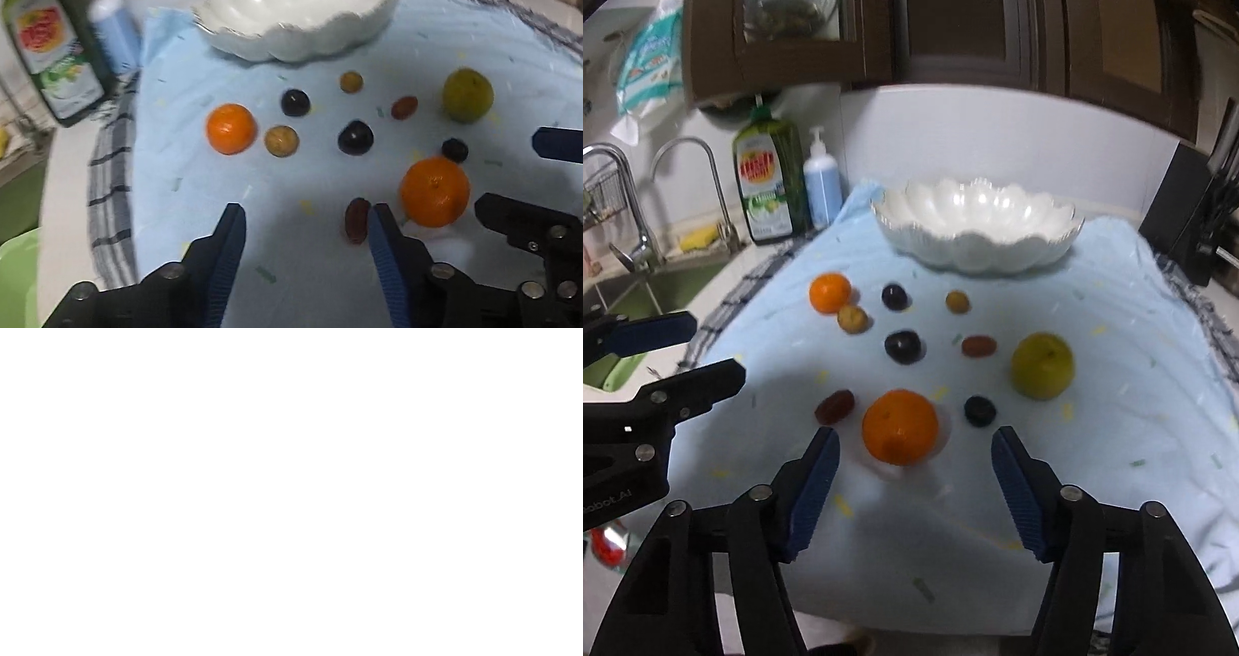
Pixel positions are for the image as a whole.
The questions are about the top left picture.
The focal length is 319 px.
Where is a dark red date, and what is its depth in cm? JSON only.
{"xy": [357, 219], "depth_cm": 20.0}
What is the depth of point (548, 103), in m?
0.263
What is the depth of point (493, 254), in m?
0.170
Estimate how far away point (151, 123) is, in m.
0.324
